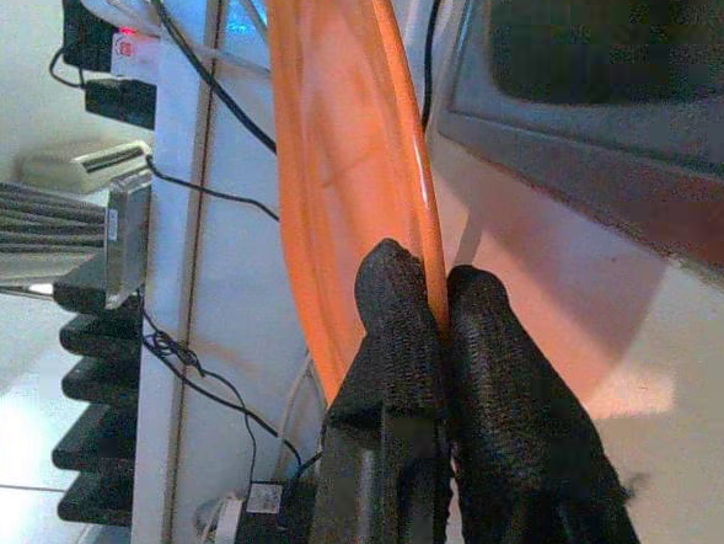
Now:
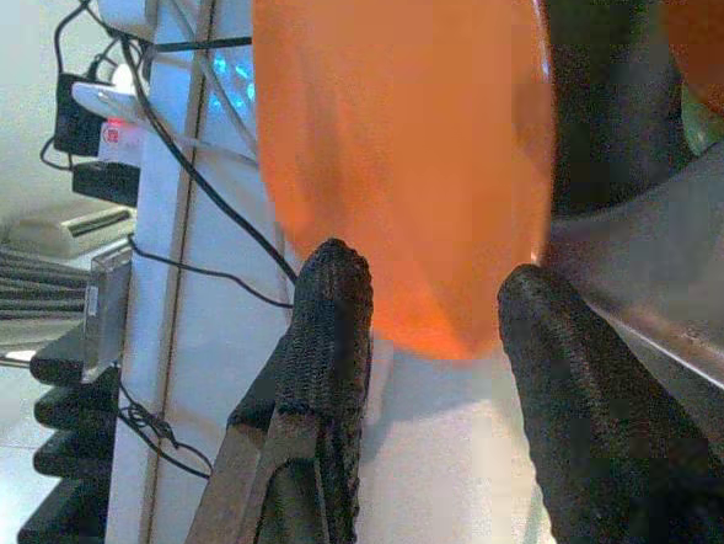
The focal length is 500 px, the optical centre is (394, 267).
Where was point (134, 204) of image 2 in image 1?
[152, 125]
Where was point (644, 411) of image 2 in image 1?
on the gripper
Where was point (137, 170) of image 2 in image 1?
[153, 88]
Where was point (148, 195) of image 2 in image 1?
[166, 114]
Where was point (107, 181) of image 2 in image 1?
[121, 100]
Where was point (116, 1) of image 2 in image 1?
out of view
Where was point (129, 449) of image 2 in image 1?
[155, 377]
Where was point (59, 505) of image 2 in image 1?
[89, 429]
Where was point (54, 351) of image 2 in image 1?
[76, 277]
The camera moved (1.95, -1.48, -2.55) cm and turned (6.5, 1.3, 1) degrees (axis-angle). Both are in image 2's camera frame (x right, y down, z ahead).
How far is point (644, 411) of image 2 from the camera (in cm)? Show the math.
Same point in image 1: it moves with the camera, so can't triangulate
Depth ~ 6.3 cm
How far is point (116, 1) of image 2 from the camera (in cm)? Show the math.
Same point in image 1: out of view, so can't triangulate
Depth ~ 40.0 cm
